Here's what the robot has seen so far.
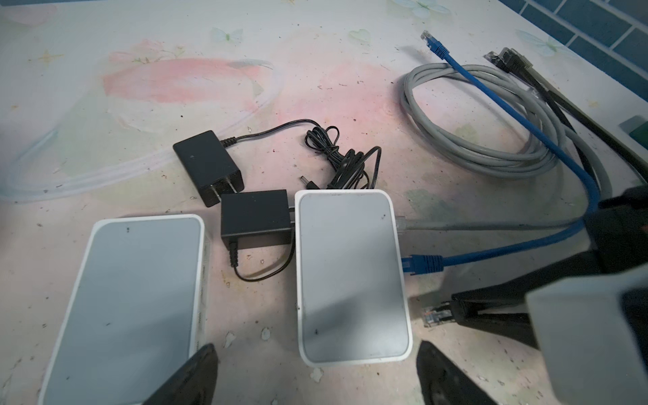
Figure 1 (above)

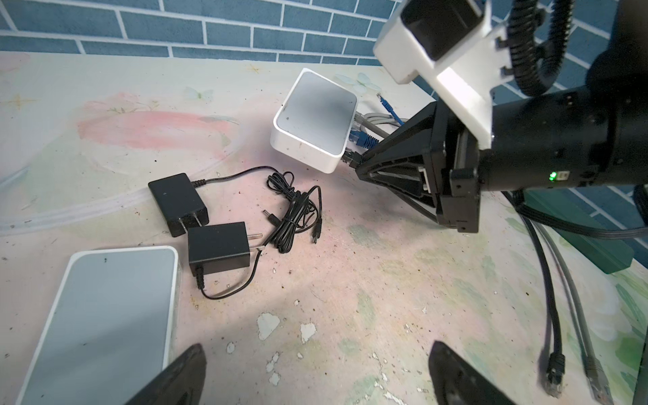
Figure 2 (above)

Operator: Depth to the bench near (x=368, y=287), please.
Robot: The picture puts the bench near (x=368, y=287) at a depth of 24.0 cm.
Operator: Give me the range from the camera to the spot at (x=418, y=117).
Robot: Along the camera's viewing axis, the spot at (x=418, y=117) is 18.8 cm out.
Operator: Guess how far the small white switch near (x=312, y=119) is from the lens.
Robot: The small white switch near (x=312, y=119) sits 22.1 cm from the camera.
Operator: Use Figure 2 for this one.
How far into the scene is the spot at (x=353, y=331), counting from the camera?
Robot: Along the camera's viewing axis, the spot at (x=353, y=331) is 21.1 cm out.
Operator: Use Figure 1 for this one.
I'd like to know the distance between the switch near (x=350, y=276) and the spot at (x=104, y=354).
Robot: The segment joining the switch near (x=350, y=276) and the spot at (x=104, y=354) has a length of 14.2 cm.
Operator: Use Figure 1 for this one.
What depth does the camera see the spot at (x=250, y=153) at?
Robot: The spot at (x=250, y=153) has a depth from the camera of 22.2 cm.
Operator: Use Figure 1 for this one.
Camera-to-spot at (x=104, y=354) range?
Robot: The spot at (x=104, y=354) is at a depth of 12.1 cm.
